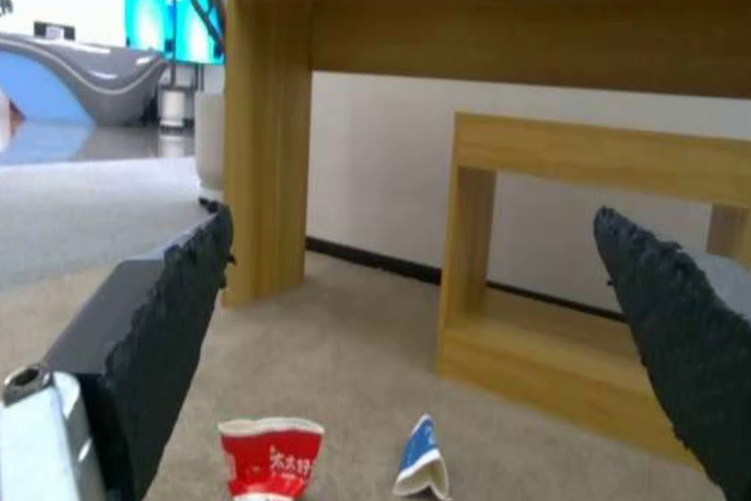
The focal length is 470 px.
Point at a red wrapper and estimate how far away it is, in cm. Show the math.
Pixel: (269, 453)
Endpoints: (228, 467), (313, 467)
Span in the image = 313 - 228 = 85 px
True span: about 13.1 cm
Distance from the camera = focal length * true span / span in the image = 470 * 13.1 / 85 = 72.4 cm
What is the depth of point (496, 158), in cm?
104.0
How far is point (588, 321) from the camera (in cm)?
126.6
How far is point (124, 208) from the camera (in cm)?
236.8
